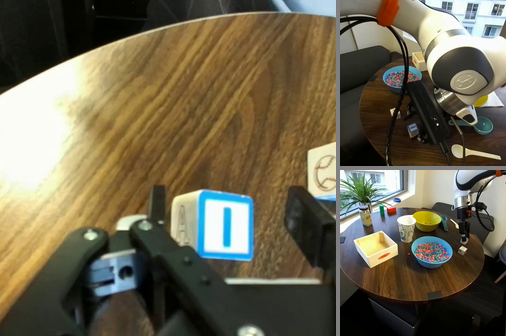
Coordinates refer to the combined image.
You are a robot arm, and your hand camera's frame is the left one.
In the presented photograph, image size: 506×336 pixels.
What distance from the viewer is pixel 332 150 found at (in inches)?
7.82

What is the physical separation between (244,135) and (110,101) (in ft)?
0.27

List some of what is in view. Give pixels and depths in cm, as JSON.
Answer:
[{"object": "small whitish block", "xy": [214, 225], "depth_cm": 15.3}]

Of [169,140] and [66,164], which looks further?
[169,140]

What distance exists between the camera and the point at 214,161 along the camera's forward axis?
0.19 meters

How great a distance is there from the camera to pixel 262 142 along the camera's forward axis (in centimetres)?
20.7

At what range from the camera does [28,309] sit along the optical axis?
0.08 metres

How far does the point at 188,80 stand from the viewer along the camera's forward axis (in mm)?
196

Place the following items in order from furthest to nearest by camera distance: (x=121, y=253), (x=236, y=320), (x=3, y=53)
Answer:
(x=3, y=53), (x=121, y=253), (x=236, y=320)

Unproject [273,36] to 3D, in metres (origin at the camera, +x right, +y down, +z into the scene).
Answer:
(0.069, -0.086, 0.224)

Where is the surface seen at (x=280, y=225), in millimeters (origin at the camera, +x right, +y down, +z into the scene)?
(66, 34, 202)

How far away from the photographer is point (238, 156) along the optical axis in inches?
7.86

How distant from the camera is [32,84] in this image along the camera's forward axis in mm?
165

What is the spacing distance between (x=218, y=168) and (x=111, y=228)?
69 mm

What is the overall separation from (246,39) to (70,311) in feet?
0.62

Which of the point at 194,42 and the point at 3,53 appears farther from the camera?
the point at 3,53

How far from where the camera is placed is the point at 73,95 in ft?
0.56

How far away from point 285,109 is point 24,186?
160mm
